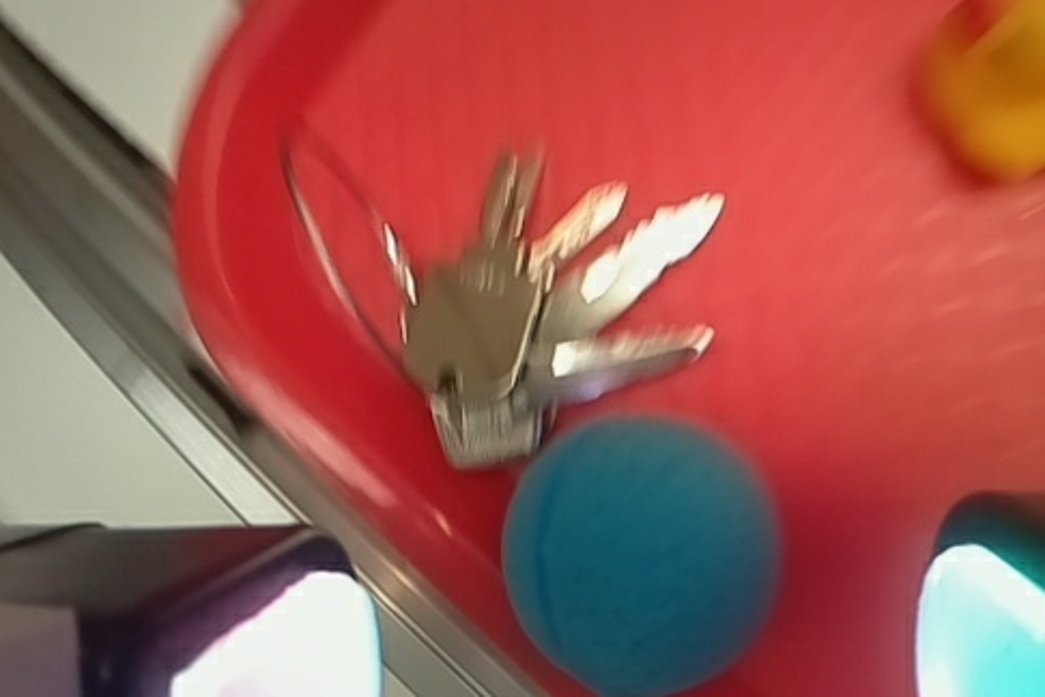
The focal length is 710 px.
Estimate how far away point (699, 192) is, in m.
0.132
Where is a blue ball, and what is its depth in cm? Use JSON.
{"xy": [641, 558], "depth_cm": 9.4}
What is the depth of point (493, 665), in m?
0.123
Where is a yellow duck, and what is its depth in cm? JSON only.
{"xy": [1039, 65], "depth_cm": 10.3}
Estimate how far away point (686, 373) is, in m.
0.129
